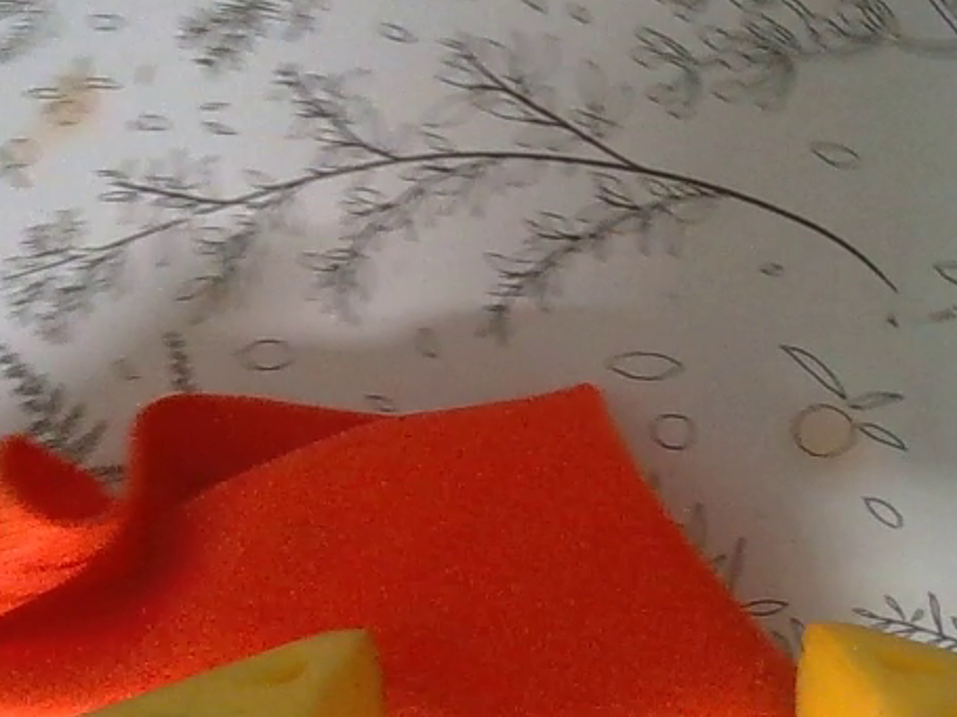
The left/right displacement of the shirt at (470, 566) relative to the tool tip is 1.5 centimeters left.
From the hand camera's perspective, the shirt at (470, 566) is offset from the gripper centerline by 0.3 centimeters up.
